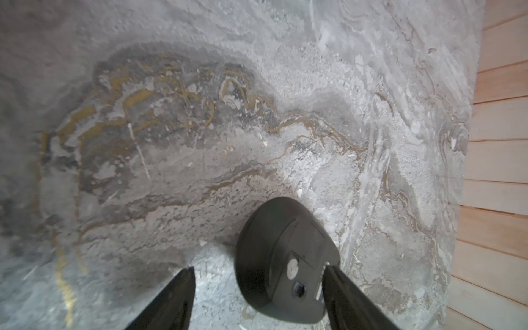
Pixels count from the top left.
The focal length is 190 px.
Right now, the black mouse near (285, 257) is 16 millimeters from the gripper tips.
